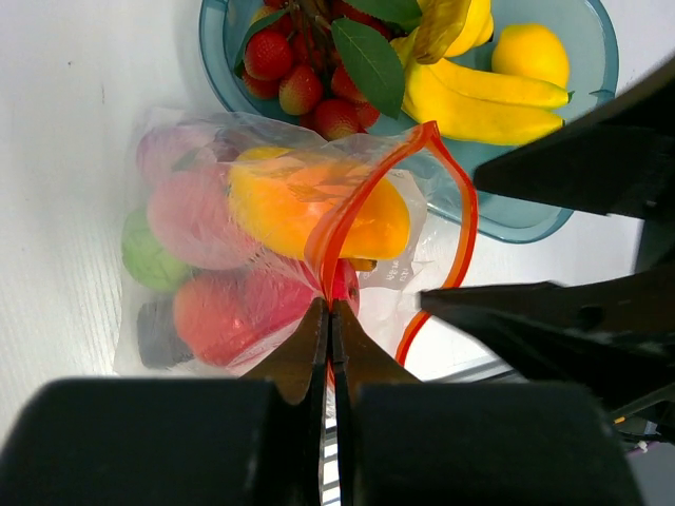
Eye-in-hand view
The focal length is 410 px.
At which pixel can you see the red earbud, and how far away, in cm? I don't see a red earbud.
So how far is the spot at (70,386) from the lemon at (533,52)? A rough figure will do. 46 centimeters
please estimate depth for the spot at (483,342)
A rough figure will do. 17 centimeters
